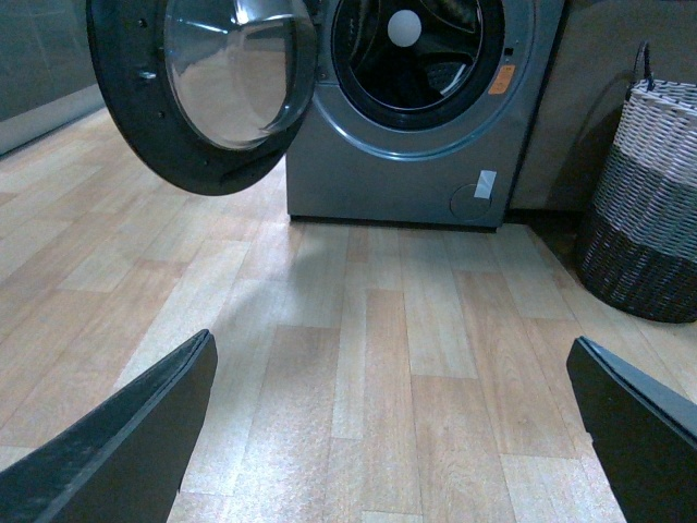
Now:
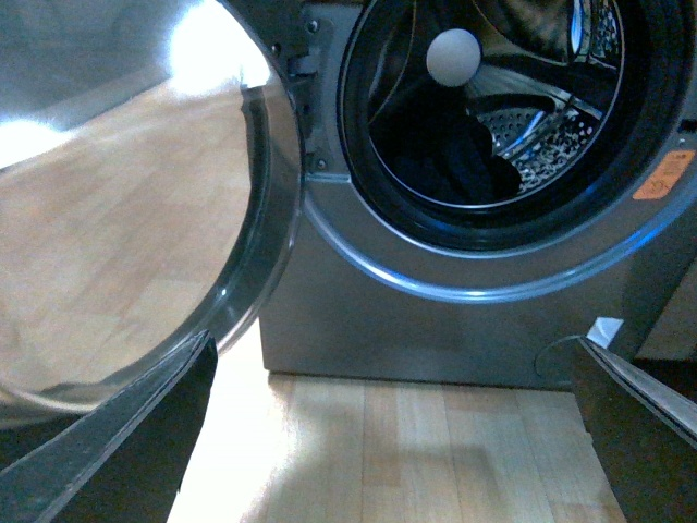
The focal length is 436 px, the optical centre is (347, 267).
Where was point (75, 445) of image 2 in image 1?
on the gripper
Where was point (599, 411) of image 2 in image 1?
on the gripper
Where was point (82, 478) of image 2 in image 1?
on the gripper
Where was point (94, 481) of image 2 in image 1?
on the gripper
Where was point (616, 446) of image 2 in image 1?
on the gripper
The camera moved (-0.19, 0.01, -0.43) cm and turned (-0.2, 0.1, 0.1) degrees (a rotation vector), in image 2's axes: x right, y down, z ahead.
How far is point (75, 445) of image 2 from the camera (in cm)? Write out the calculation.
In image 1: it moves with the camera, so can't triangulate
Depth ≈ 6.6 cm
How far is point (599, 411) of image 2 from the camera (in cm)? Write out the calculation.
In image 1: it moves with the camera, so can't triangulate
Depth ≈ 8.8 cm
